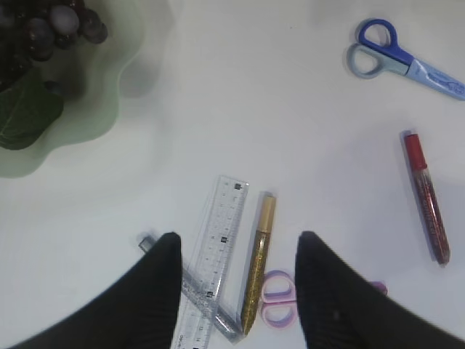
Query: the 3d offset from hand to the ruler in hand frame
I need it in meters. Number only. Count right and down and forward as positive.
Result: -0.026, +0.136, +0.174
